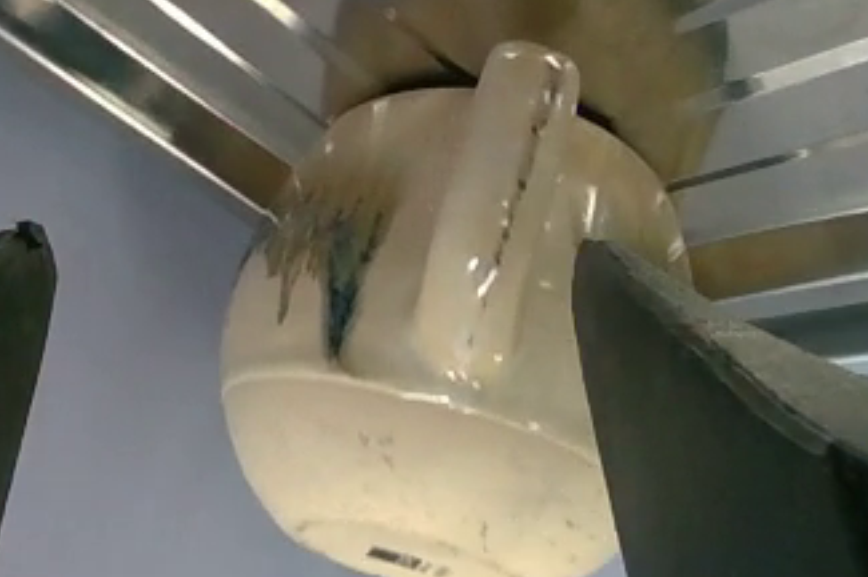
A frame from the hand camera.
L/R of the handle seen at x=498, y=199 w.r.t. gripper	Right.
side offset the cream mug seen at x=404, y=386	0.6 inches right.
